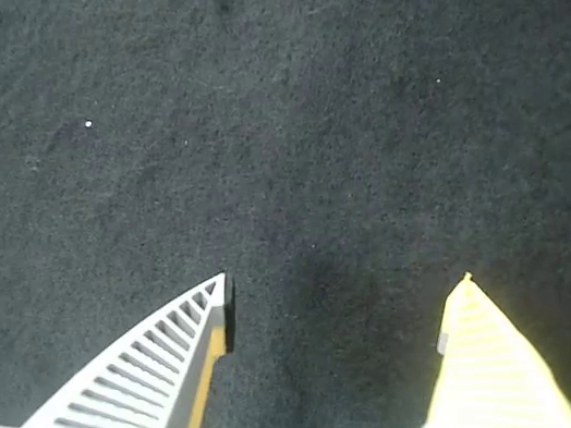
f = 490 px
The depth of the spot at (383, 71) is 15.1 cm.
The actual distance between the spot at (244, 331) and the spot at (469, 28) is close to 11.1 cm.
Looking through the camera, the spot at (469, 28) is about 14.7 cm away.
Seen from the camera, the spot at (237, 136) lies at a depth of 15.8 cm.
